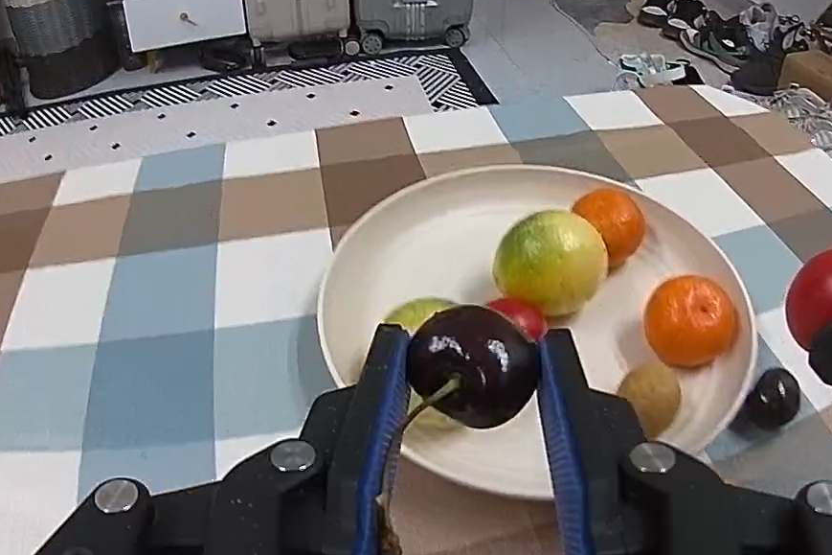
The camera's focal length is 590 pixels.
- If the photo were flipped vertically, which side would the dark plum be on, left or right?
- right
- Compared with the spot now at the image centre, does the dark plum slip out of the picture earlier or later when the camera turns right?
- later
- If the image were wrongly displayed as its mirror image, which way would one look from the dark cherry near (476, 367) to find the small brown fruit near (650, 396), left or right?
- left
- Which image half, left or right, should the arm drop a lid in so it shares a side with the small brown fruit near (650, 396)?
- right
- Suppose you skip the dark plum except when it is nearer the camera than the dark cherry near (476, 367). Do you skip the dark plum?
- yes
